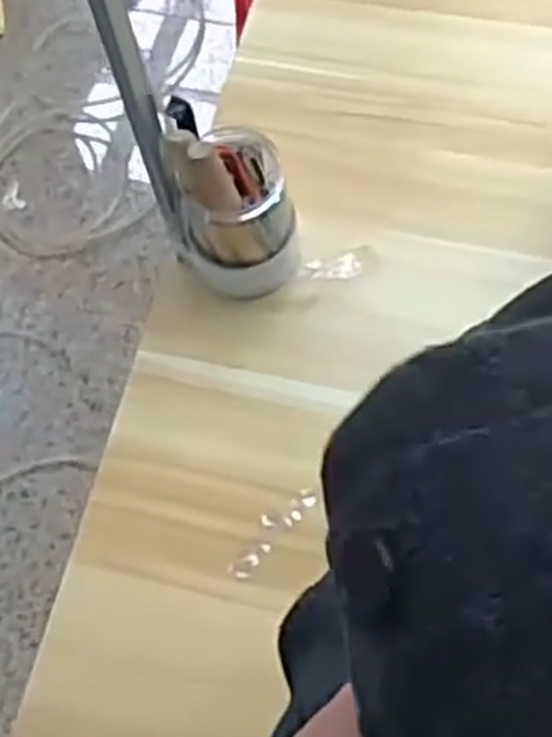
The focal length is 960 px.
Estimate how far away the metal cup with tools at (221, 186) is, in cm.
67.6
